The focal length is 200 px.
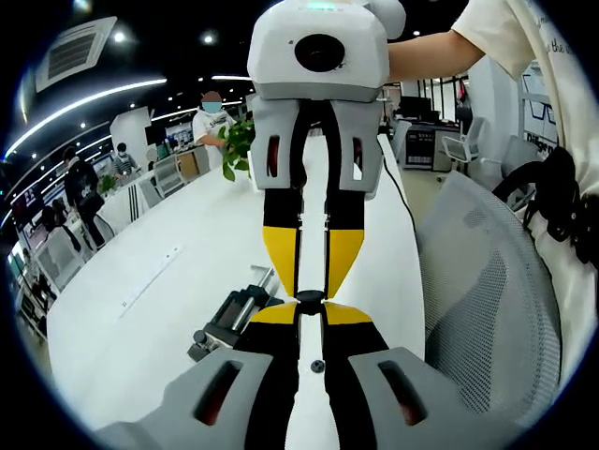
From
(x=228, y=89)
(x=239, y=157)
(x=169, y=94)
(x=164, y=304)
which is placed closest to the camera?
(x=164, y=304)

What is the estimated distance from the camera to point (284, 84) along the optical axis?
3.60 inches

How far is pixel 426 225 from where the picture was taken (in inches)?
14.68

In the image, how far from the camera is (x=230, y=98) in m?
4.636

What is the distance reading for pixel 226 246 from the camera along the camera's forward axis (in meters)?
0.462

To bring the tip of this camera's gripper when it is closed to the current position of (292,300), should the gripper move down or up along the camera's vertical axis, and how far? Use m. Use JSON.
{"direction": "down", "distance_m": 0.074}

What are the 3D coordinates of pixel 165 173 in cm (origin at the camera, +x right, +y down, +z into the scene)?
(-224.3, -70.2, 247.9)

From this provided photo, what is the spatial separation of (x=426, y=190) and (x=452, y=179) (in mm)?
2036

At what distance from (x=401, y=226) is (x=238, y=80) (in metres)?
5.901

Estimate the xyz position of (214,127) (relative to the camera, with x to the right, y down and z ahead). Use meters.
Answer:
(-0.772, -0.761, 1.396)

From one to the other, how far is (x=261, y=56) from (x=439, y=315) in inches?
14.49

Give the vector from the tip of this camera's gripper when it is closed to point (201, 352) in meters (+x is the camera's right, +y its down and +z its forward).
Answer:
(-0.138, 0.112, 0.066)

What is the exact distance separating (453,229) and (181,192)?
1236 mm

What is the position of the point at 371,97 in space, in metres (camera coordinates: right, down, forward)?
(0.038, -0.073, 0.099)

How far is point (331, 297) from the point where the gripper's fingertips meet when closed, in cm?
1.5

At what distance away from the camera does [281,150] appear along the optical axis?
11.4 centimetres

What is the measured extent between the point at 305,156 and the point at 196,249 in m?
0.854

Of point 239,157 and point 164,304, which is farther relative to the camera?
point 239,157

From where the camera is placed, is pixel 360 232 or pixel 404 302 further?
pixel 404 302

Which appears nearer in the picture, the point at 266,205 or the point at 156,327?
the point at 266,205

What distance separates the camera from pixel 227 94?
450.6 cm

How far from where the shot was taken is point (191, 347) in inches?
7.34

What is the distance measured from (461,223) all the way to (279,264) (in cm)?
31.7

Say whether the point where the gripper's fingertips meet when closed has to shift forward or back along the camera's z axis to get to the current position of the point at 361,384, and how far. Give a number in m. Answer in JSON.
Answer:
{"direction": "back", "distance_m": 0.074}

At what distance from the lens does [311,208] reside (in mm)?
561

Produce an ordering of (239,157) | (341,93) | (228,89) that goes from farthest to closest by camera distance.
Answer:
(228,89)
(239,157)
(341,93)

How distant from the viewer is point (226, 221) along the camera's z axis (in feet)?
1.876
